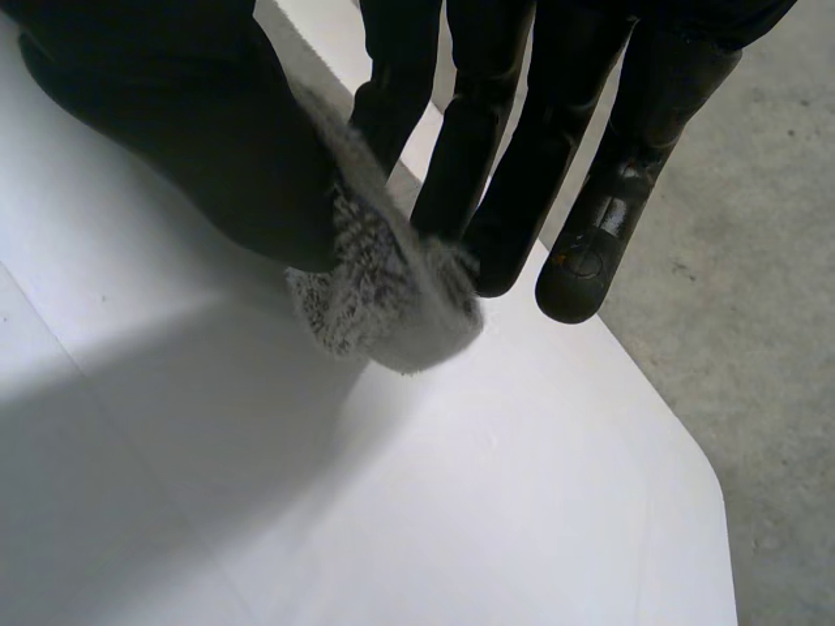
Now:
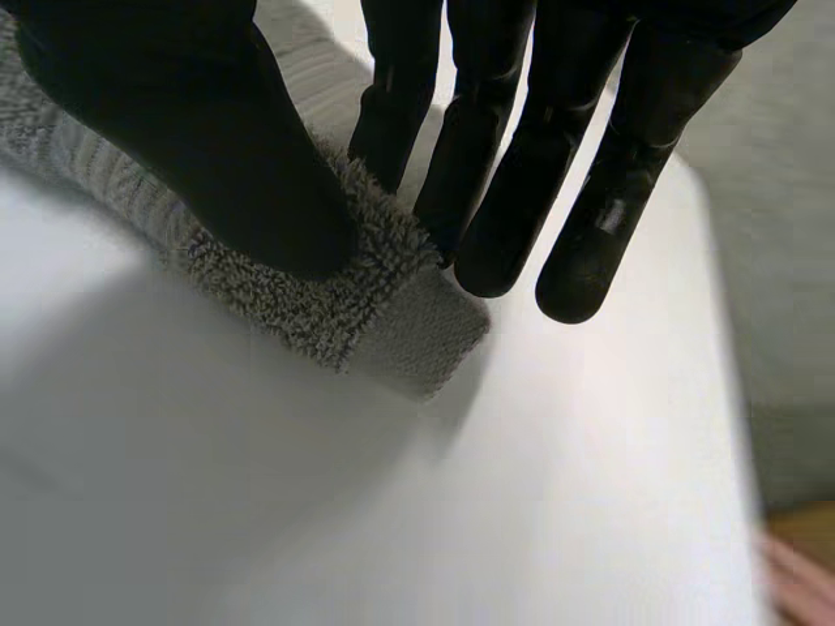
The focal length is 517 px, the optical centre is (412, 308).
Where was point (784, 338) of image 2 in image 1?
out of view
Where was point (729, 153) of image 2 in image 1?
[753, 461]
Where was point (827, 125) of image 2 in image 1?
out of view
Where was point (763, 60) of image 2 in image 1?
[794, 392]
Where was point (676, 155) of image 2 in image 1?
[700, 449]
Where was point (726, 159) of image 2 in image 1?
[749, 465]
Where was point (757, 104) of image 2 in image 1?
[784, 427]
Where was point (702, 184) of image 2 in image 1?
[722, 481]
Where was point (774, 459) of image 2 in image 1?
out of view
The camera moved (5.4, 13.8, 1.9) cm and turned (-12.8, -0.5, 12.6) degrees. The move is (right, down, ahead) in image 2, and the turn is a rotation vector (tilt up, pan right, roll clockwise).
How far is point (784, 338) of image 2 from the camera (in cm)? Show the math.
In image 1: out of view, so can't triangulate
Depth by eye ≈ 71.4 cm
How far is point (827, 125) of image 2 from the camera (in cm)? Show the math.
In image 1: out of view, so can't triangulate
Depth by eye ≈ 56.2 cm
